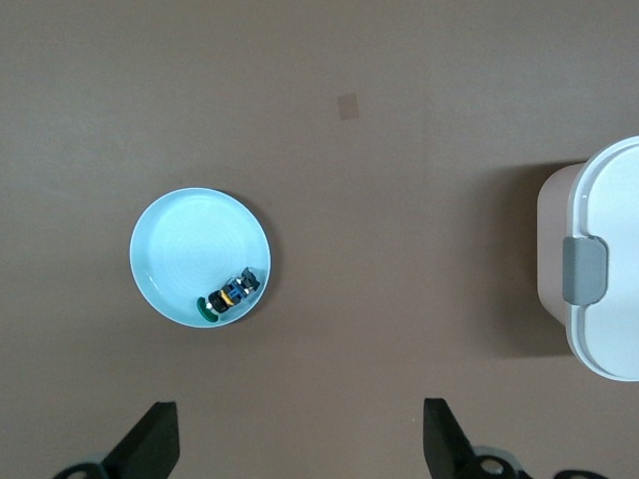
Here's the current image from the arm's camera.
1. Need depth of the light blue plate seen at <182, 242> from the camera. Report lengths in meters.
0.556 m
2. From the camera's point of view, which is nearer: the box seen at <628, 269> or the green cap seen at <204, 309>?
the box
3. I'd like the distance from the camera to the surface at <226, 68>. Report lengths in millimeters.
522 mm
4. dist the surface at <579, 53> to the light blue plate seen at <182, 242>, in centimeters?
54.5 cm
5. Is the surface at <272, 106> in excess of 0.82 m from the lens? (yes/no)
no
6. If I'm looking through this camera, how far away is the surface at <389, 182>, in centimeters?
52.7 cm
